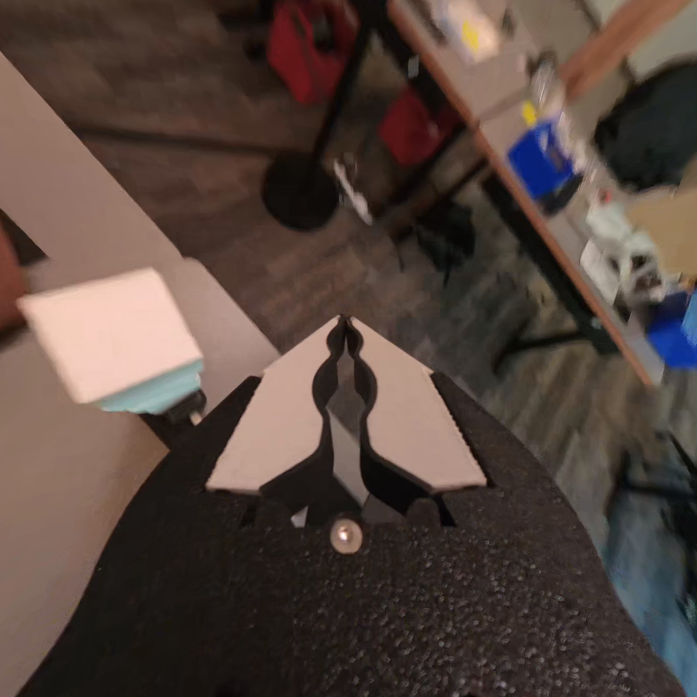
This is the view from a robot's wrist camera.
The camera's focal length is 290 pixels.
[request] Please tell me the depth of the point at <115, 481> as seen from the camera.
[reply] 350 mm
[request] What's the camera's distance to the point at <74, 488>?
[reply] 334 mm
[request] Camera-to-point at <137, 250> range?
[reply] 448 mm
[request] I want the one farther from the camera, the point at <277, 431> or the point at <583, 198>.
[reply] the point at <583, 198>
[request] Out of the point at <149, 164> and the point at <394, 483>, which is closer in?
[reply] the point at <394, 483>
